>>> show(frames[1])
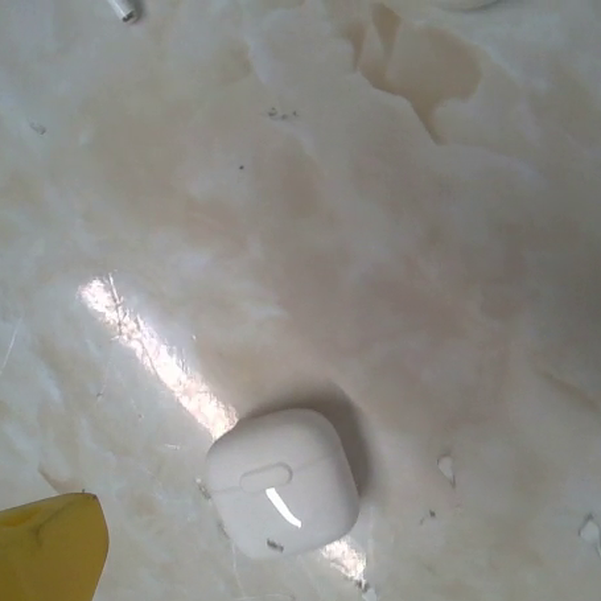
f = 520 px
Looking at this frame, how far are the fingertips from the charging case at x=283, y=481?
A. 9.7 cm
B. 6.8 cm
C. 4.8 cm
B. 6.8 cm
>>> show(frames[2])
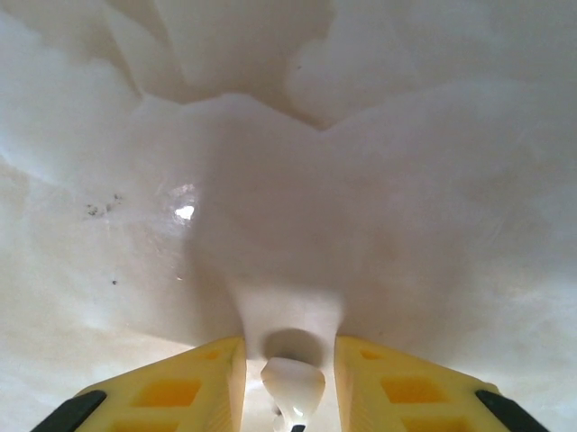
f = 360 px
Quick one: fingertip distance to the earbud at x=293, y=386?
0.8 cm
